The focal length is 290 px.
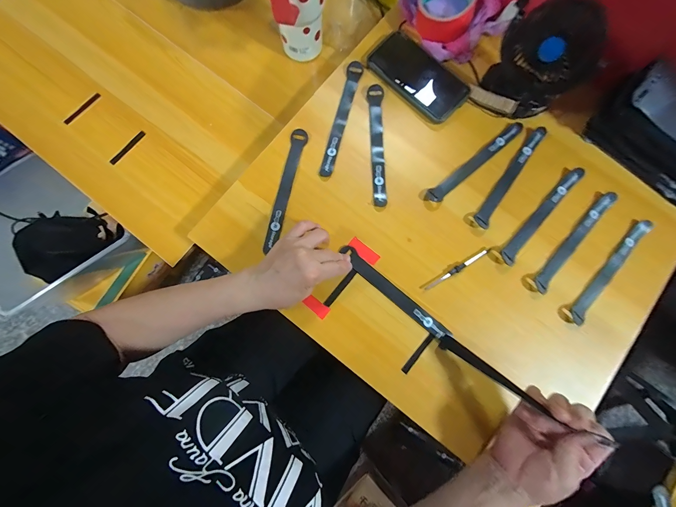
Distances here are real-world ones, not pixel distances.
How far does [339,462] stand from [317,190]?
401mm

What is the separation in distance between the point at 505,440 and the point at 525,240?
0.879ft

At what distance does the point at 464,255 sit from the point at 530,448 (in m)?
0.238

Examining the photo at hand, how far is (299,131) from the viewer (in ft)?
1.499

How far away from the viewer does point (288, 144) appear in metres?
0.457

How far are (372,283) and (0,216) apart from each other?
88.9 centimetres

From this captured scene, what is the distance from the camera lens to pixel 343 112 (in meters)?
0.467

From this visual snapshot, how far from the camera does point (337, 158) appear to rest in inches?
17.71

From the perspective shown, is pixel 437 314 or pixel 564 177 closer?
pixel 437 314

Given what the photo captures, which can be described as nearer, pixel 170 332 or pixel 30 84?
pixel 170 332

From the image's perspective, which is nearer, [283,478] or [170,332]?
[283,478]

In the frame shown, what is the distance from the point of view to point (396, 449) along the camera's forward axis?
0.845m

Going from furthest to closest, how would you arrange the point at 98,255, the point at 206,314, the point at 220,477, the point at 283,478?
the point at 98,255, the point at 206,314, the point at 283,478, the point at 220,477

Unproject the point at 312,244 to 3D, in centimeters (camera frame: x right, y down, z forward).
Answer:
(-3.3, -1.1, 36.6)

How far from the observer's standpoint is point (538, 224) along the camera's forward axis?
1.440 ft

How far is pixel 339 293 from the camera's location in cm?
41.6

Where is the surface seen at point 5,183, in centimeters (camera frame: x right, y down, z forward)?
(-74.7, -15.7, 65.6)

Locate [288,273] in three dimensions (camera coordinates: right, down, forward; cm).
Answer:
(-5.9, 2.4, 34.5)

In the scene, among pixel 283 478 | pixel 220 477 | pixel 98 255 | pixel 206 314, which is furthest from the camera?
pixel 98 255

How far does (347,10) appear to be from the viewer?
1.670 feet

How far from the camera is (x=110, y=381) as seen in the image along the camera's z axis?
40.1 cm

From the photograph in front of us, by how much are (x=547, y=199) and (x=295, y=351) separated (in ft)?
1.543

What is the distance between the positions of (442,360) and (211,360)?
37.7cm
